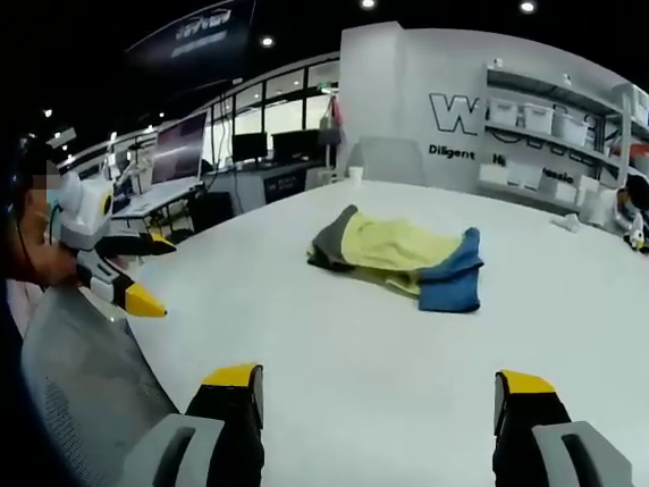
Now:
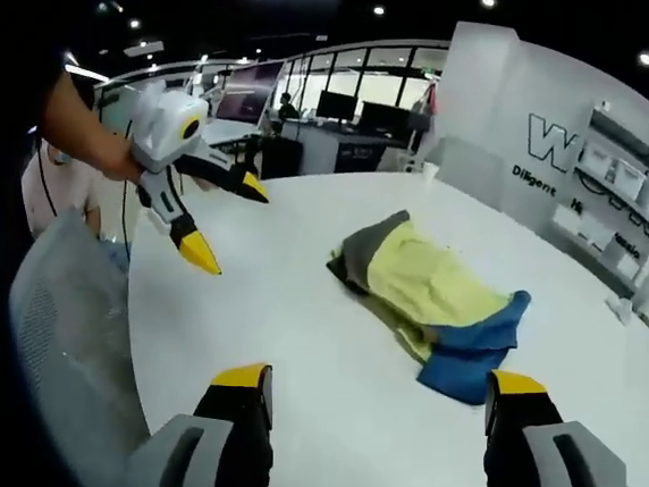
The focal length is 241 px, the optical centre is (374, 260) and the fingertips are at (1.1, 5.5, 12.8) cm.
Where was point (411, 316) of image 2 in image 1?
[393, 269]
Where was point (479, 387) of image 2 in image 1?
[468, 298]
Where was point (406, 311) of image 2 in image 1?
[387, 268]
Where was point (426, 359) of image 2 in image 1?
[417, 292]
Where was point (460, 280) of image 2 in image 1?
[417, 236]
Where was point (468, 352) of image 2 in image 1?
[447, 277]
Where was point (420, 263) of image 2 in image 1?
[381, 235]
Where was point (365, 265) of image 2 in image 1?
[339, 250]
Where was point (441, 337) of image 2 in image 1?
[423, 273]
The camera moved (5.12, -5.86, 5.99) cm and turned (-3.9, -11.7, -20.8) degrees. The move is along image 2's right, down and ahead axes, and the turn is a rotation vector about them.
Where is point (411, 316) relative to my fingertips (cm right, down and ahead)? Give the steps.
Same point in image 1: (393, 269)
Lens distortion: small
Corrected for the turn = (393, 269) rotated by (3.9, 11.7, 20.8) degrees = (441, 268)
Parallax in y = 268 - 316 = -48 px
Pixels from centre = 268 - 260 = 8 px
Depth = (focal length · move down - pixels from centre · move ahead) / parallax = (241 · (-5.86) - 8 · 5.99) / (-48) = (-1412.26 - 47.92) / (-48) = -1460.18 / (-48) = 30.4 cm
Right of the camera ≈ 4.8 cm
Down from the camera ≈ 7.2 cm
Offset = (right, down, depth) - fingertips = (4.8, 7.2, 30.4) - (1.1, 5.5, 12.8) = (3.7, 1.7, 17.6) cm
Between the fingers? no
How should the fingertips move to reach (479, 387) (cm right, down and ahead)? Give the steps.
Same point in image 1: (468, 298)
Lens distortion: too large to triangulate
Estimated depth ≈ 23.2 cm
Right of the camera ≈ 12.2 cm
Down from the camera ≈ 14.8 cm
Offset = (right, down, depth) - fingertips = (12.2, 14.8, 23.2) - (1.1, 5.5, 12.8) = (11.1, 9.3, 10.4) cm
Between the fingers? no
